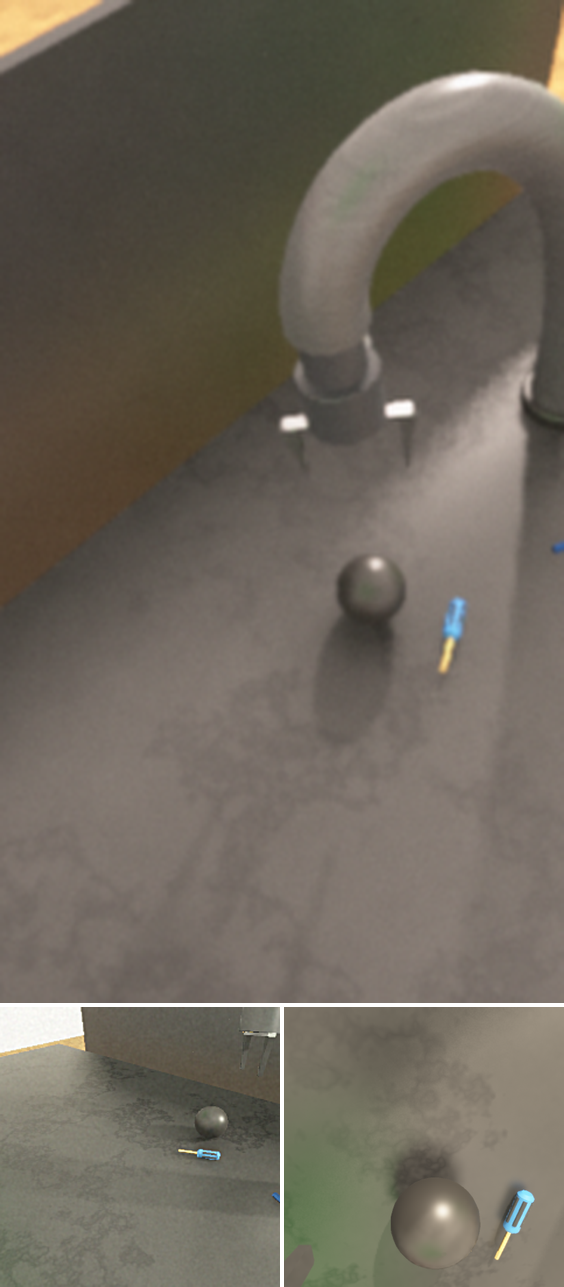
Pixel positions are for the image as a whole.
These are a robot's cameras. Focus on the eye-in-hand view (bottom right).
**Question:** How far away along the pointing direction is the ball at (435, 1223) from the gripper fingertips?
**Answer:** ~0.080 metres.

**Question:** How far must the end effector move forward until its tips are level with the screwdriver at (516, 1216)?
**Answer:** ~0.144 metres.

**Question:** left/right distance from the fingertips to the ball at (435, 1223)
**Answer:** 0.004 metres to the left.

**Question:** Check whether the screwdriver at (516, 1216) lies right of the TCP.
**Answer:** Yes.

